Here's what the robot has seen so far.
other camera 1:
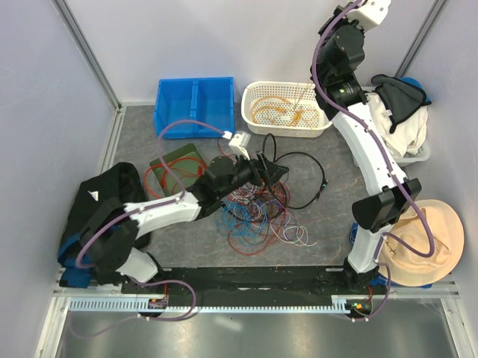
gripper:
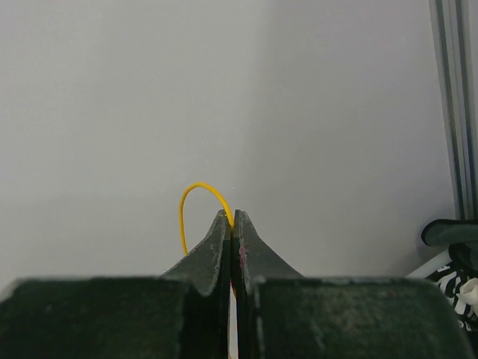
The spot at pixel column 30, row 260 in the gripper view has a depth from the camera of 39.0 cm.
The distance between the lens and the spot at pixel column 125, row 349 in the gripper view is 3.0 cm.
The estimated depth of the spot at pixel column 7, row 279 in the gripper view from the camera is 39.1 cm.
